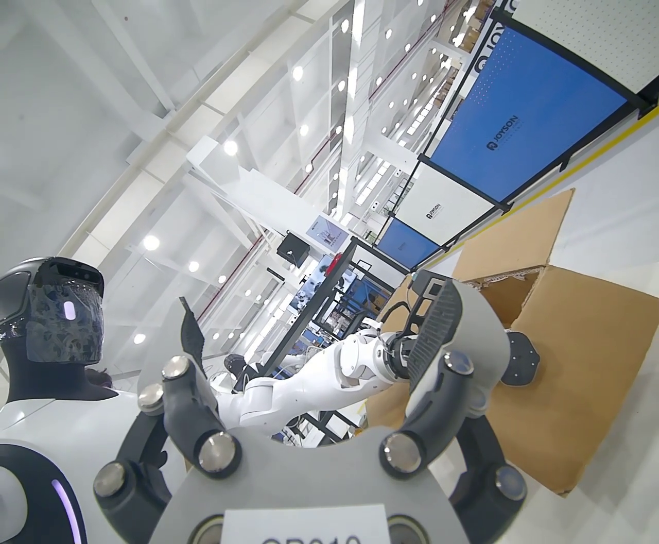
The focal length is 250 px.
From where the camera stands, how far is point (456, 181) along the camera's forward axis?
2.720 metres

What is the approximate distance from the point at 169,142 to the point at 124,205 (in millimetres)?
1134

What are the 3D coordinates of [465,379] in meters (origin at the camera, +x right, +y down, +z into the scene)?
(0.041, 0.028, 0.070)

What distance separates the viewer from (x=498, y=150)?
218.2 cm

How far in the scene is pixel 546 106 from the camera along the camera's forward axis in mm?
1666

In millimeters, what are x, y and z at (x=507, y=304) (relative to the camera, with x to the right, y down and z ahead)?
(362, 47, 472)

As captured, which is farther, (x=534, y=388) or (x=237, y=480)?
(x=534, y=388)

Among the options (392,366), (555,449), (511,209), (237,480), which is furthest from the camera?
(511,209)

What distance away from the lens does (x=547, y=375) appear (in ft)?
0.875

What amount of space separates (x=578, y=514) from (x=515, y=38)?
96.75 inches

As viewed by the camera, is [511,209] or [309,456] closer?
[309,456]

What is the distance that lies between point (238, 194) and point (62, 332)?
4.557m

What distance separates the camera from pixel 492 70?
5.539 feet

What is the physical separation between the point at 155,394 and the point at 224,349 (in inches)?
300.60

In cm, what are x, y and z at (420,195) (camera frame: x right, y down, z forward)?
(133.5, -111.0, 326.2)

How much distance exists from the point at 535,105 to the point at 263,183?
3.903 metres

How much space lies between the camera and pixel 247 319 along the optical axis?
701.6 cm

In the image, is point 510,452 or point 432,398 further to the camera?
point 510,452

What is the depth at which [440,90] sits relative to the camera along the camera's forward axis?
7.120 meters

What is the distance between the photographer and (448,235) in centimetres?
360.4

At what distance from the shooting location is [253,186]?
14.846 feet

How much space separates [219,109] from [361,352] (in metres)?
4.618

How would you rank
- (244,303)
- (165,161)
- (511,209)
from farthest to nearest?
(244,303) > (165,161) > (511,209)
